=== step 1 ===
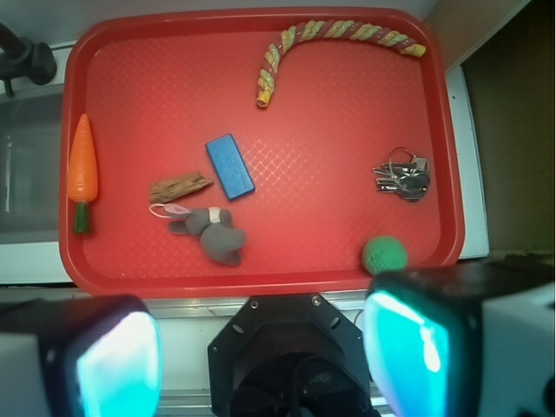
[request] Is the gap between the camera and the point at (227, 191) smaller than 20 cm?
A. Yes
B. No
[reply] B. No
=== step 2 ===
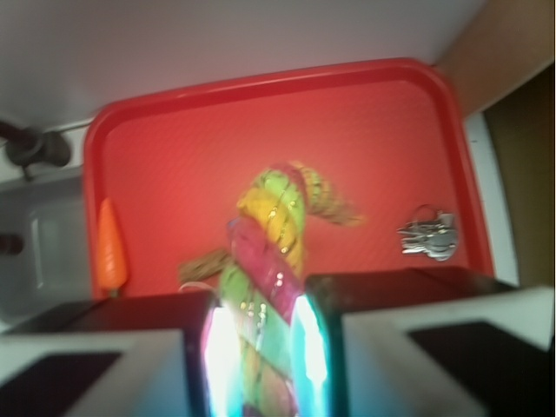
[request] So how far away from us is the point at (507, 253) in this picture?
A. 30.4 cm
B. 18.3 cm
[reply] A. 30.4 cm
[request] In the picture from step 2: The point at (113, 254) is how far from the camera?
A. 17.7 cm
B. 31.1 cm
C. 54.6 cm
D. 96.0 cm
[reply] B. 31.1 cm
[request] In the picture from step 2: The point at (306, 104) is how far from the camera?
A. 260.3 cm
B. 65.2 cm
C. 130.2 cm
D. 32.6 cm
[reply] D. 32.6 cm
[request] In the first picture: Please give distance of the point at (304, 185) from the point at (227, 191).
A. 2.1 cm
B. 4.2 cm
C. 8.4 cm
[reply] C. 8.4 cm
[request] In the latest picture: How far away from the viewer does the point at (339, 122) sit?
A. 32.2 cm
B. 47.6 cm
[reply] A. 32.2 cm
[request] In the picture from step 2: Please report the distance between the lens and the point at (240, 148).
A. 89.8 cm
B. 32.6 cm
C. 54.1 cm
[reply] B. 32.6 cm
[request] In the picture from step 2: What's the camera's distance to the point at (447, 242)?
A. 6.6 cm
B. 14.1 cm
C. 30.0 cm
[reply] C. 30.0 cm
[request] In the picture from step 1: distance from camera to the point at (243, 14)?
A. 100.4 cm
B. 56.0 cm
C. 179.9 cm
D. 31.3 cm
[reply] D. 31.3 cm
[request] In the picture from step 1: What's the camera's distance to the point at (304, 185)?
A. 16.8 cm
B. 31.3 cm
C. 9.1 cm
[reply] B. 31.3 cm
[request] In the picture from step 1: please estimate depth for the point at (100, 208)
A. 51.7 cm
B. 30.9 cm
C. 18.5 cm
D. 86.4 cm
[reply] B. 30.9 cm
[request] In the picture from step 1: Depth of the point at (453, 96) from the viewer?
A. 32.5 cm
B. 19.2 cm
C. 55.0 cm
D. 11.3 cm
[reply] A. 32.5 cm
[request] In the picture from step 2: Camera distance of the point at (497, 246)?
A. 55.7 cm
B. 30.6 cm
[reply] B. 30.6 cm
